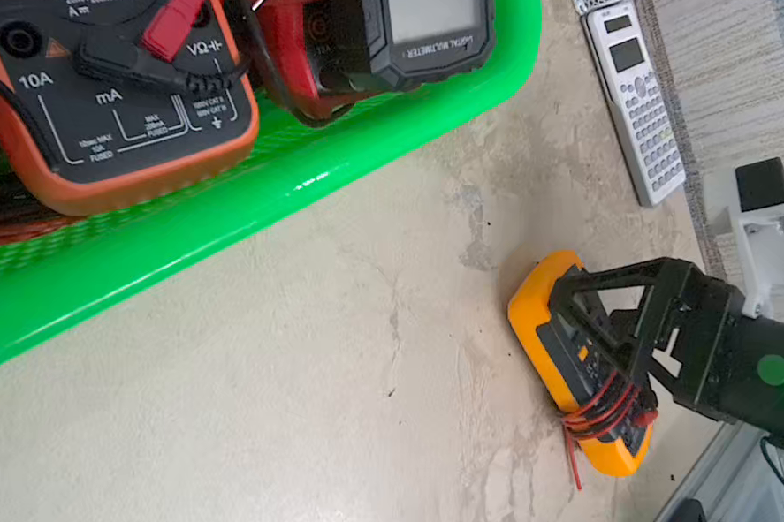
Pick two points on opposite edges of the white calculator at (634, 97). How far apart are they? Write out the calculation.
True size ≈ 16.6 cm
Edges: (606, 6), (665, 196)
Size in pixels = √((665 - 606)² + (196 - 6)²) = 199 px
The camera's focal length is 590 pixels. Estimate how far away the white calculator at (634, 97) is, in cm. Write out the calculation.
Depth = focal length · true size / size in pixels = 590 · 16.6 / 199 = 49.2 cm
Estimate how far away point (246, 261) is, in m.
0.284
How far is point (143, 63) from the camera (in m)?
0.177
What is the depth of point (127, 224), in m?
0.170
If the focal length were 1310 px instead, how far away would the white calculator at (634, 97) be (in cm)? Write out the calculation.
Depth = focal length · true size / size in pixels = 1310 · 16.6 / 199 = 109.3 cm
